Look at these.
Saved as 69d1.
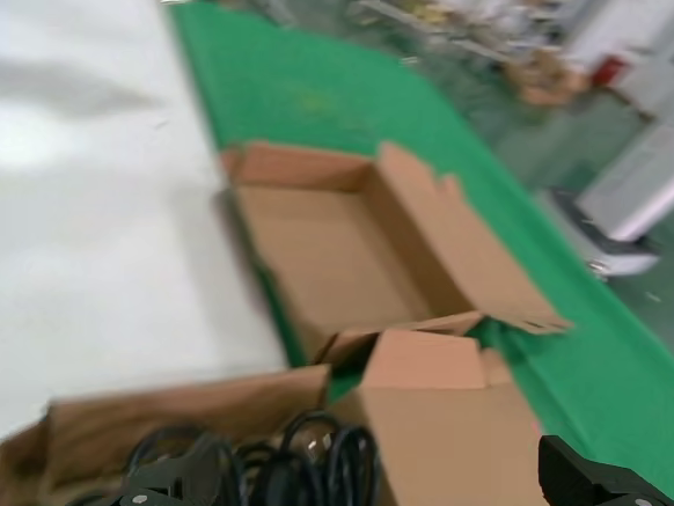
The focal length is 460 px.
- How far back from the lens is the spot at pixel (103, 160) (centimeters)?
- roughly 45.9 cm
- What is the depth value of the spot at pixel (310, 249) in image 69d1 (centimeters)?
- roughly 49.0 cm
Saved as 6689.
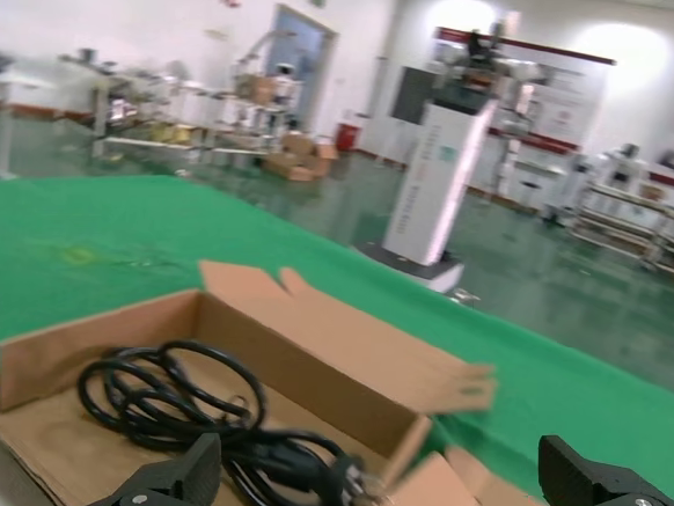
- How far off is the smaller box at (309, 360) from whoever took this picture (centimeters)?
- roughly 39.3 cm
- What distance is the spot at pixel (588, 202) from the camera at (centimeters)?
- roughly 542.5 cm
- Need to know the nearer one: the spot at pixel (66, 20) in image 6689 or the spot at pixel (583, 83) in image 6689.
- the spot at pixel (66, 20) in image 6689
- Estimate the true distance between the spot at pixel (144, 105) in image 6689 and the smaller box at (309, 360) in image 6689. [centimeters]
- roughly 461.9 cm
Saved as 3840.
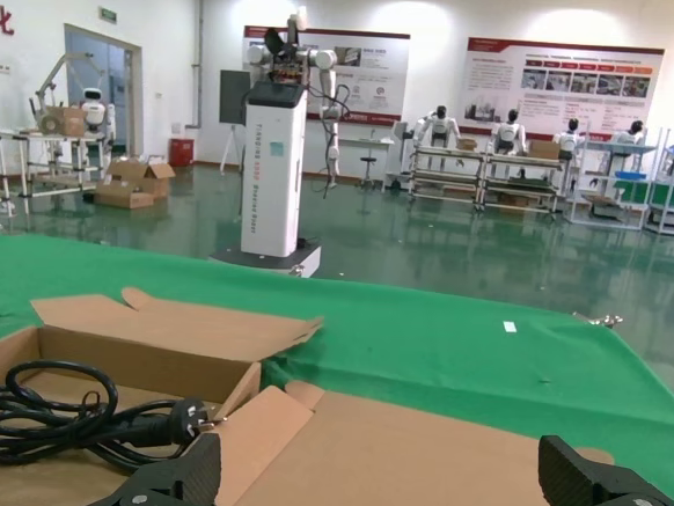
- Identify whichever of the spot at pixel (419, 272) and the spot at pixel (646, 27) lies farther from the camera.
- the spot at pixel (646, 27)
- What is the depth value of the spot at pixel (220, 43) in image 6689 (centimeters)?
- roughly 488.5 cm
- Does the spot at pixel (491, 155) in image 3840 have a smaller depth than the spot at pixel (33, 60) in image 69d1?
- no
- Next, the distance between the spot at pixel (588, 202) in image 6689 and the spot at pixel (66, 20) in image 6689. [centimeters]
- roughly 570.3 cm
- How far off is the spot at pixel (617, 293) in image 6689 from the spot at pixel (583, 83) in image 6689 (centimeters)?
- roughly 292.9 cm
